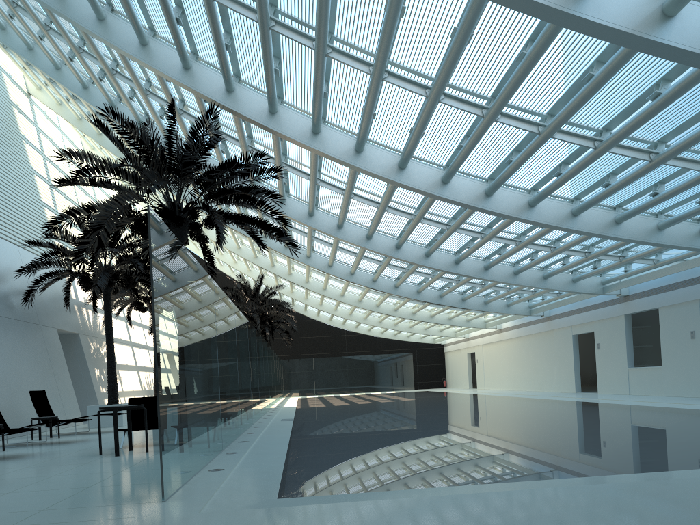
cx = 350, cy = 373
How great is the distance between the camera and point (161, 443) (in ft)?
17.4

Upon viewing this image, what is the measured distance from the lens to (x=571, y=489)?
486cm

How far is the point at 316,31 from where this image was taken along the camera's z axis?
8.75m

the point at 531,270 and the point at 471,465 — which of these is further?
the point at 531,270

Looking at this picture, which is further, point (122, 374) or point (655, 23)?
point (122, 374)

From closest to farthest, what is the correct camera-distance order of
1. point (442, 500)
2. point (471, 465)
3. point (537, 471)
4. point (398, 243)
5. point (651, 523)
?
point (651, 523), point (442, 500), point (537, 471), point (471, 465), point (398, 243)

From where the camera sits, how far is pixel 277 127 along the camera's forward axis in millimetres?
12171

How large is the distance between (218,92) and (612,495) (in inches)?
436

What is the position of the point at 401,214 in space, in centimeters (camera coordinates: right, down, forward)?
(135, -415, 1556)

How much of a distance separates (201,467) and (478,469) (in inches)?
130

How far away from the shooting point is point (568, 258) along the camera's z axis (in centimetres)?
1742

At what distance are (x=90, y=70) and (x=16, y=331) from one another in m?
7.35

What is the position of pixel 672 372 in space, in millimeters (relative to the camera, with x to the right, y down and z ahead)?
(9231, -15, 17070)

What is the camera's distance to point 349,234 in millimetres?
18384

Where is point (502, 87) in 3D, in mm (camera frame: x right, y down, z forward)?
(2338, -4401, 9162)

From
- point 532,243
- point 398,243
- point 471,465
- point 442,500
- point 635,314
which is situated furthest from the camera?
point 635,314

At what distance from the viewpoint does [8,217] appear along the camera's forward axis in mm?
18309

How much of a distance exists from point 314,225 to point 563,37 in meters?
22.7

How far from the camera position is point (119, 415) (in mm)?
17381

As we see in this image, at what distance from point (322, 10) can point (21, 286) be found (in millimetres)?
13726

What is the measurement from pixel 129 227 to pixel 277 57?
175 inches

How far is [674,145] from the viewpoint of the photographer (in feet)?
30.1

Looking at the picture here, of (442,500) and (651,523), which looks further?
(442,500)
